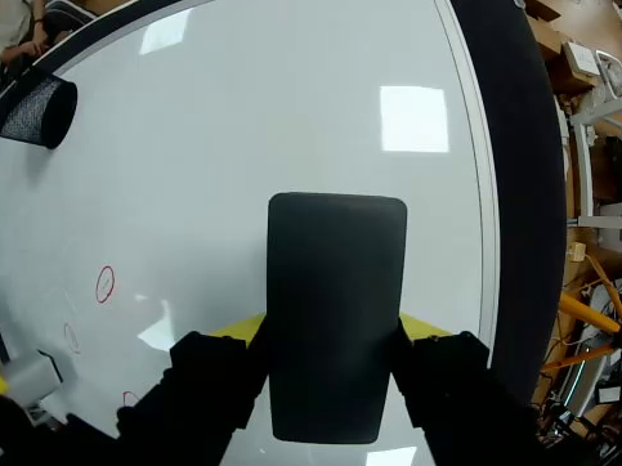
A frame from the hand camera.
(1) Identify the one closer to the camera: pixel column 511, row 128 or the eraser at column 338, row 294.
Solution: The eraser at column 338, row 294.
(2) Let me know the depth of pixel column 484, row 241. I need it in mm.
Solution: ~176 mm.
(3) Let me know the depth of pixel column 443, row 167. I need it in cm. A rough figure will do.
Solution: ~17 cm.
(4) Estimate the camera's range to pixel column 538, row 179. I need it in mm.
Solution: ~169 mm.
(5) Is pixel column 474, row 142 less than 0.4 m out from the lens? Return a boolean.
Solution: True
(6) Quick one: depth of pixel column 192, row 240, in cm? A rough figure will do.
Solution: ~19 cm.
